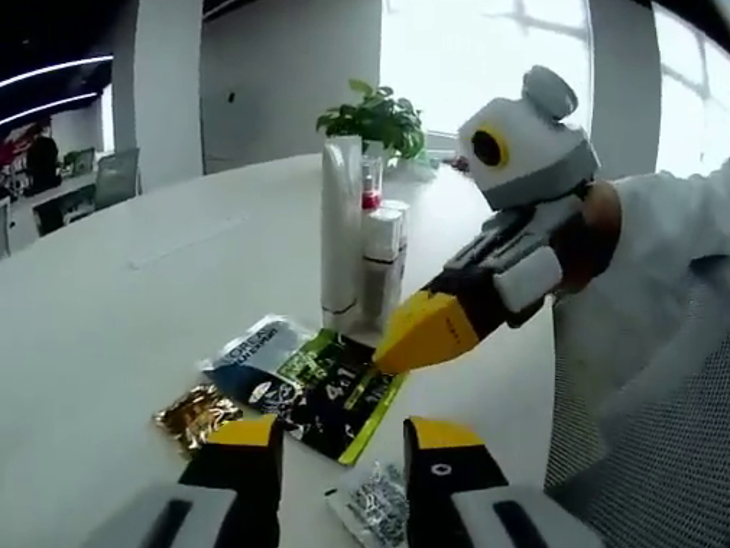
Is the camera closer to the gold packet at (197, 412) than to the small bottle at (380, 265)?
yep
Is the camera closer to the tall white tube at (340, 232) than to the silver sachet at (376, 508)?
nope
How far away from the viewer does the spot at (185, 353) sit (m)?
0.252 m
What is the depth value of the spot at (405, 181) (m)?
0.975 m
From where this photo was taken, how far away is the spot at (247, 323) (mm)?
303 mm
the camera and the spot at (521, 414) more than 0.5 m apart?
nope
